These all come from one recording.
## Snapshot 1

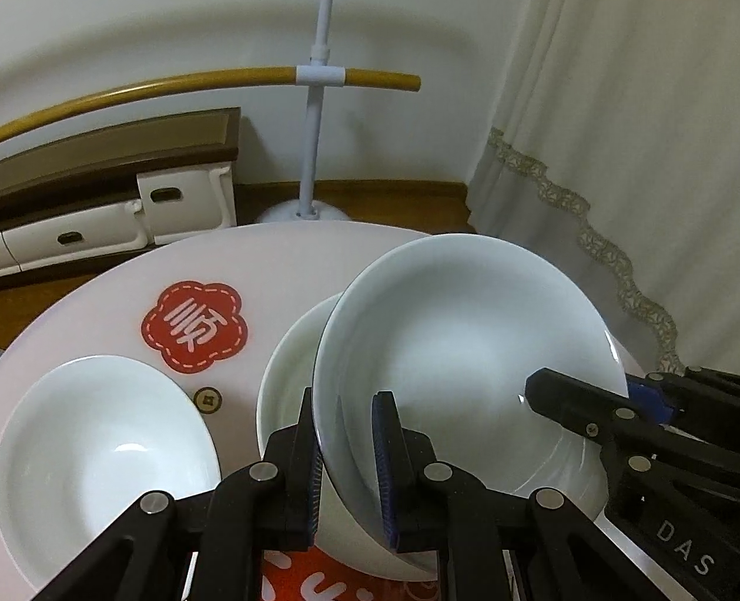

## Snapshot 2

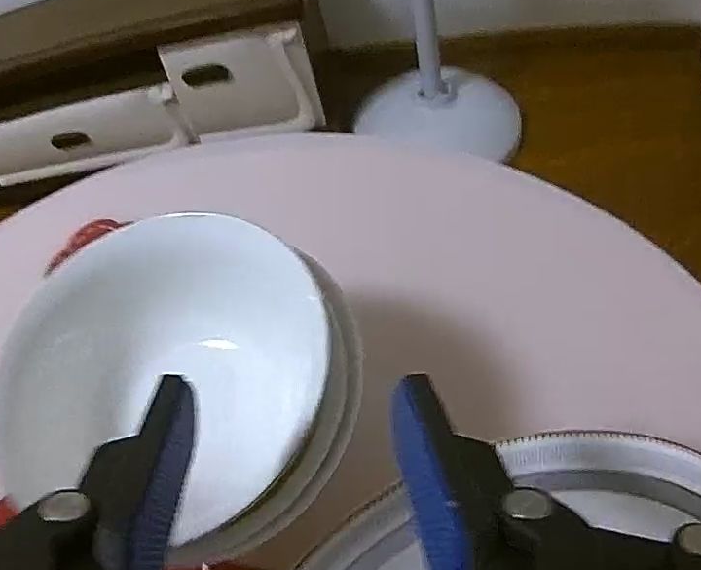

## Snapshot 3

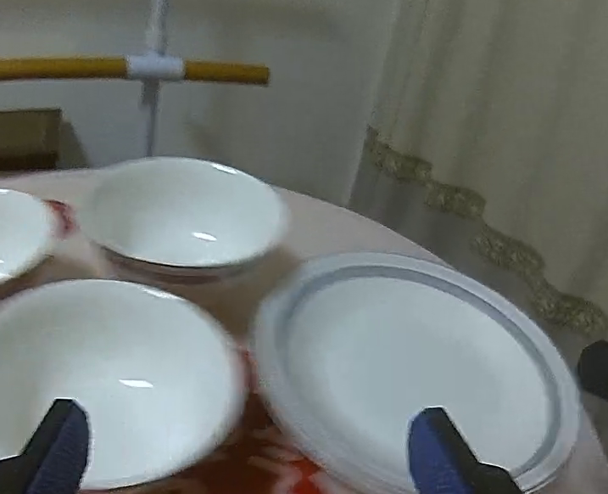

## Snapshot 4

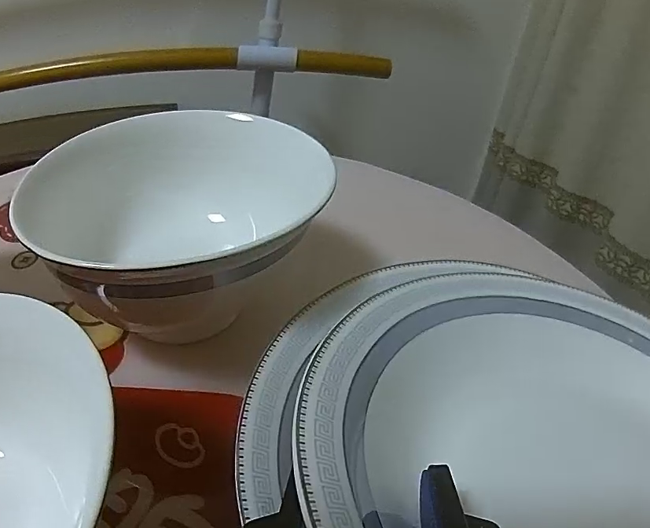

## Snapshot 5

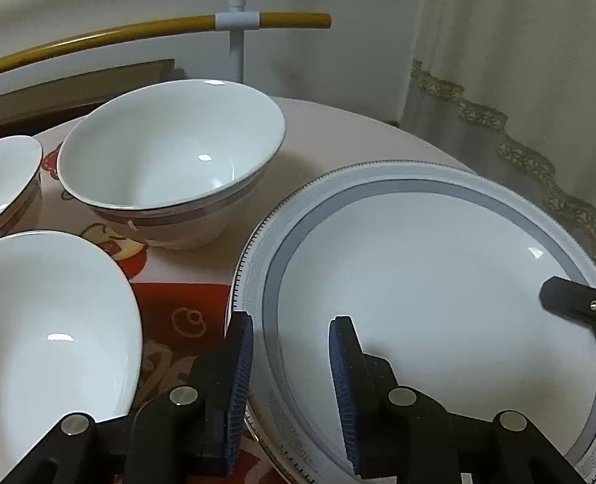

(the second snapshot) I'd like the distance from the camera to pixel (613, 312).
The depth is 24.4 cm.

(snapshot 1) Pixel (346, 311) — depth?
12.2 cm.

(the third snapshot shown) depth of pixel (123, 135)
Somewhere near 143.1 cm.

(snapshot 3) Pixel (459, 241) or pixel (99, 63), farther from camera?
Farther: pixel (459, 241)

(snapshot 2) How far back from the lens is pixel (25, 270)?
Close to 33.5 cm.

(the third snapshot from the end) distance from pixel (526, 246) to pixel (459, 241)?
About 22.4 cm.

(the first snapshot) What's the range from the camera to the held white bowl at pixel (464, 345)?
That's 15.7 cm.

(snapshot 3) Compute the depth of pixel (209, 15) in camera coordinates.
It's roughly 135.7 cm from the lens.

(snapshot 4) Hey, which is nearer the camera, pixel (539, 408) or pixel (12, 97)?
That's pixel (539, 408).

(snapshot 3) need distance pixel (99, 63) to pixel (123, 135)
Roughly 45.9 cm.

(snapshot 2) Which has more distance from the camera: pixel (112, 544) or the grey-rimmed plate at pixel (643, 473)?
The farther one is the grey-rimmed plate at pixel (643, 473).

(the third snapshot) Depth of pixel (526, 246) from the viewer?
Maybe 112.5 cm.

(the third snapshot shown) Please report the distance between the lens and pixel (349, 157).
The camera is 178.3 cm from pixel (349, 157).

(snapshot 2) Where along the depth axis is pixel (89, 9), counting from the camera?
Around 115.5 cm.

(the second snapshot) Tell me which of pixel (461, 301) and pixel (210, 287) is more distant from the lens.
Pixel (461, 301), by depth.

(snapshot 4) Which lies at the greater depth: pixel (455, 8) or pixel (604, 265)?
It's pixel (455, 8).

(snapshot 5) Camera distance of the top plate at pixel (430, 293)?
About 18.4 cm from the camera.

